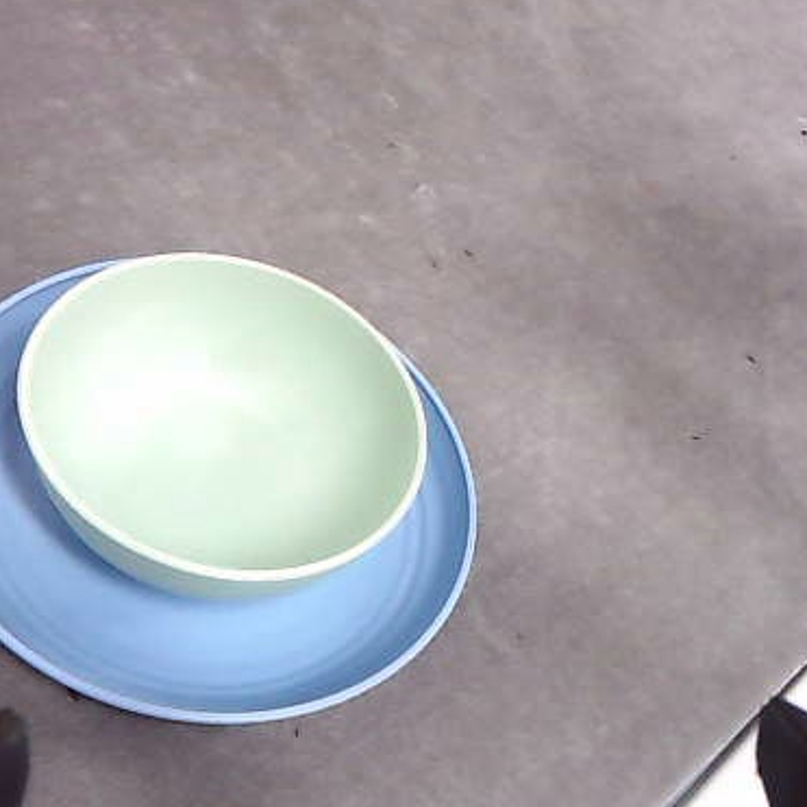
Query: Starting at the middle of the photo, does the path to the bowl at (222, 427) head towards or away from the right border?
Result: away from
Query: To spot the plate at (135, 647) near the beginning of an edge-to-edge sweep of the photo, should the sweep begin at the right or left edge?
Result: left
